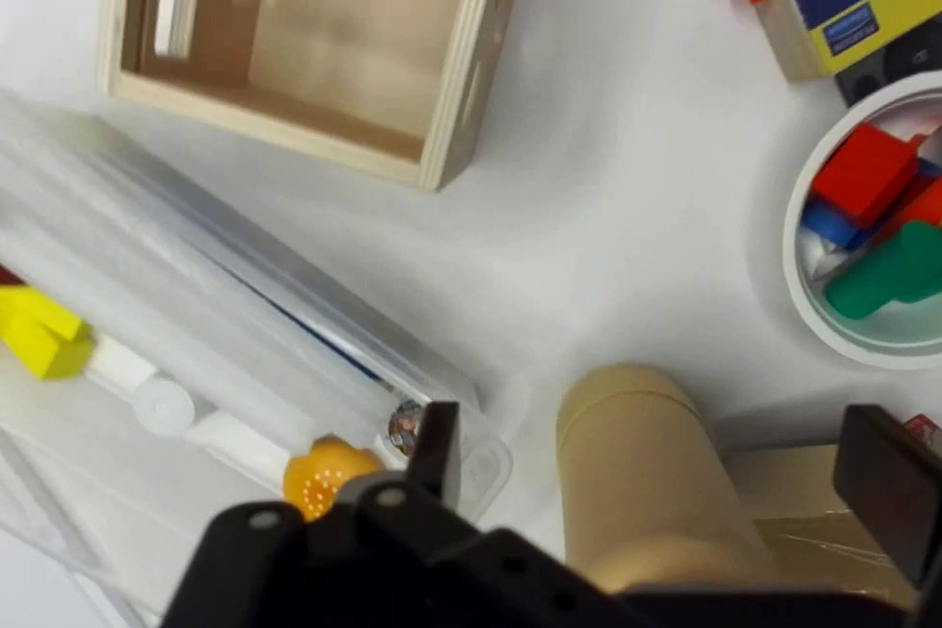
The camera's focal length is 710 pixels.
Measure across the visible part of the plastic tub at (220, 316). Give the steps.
Physical span ~ 22.1 cm
Edge pixels: (17, 535), (235, 212)
Span in the image = sqrt((235 - 17)**2 + (535 - 212)**2) = 390 px
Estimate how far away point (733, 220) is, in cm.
43.0
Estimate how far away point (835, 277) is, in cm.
41.4
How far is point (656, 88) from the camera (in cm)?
40.9
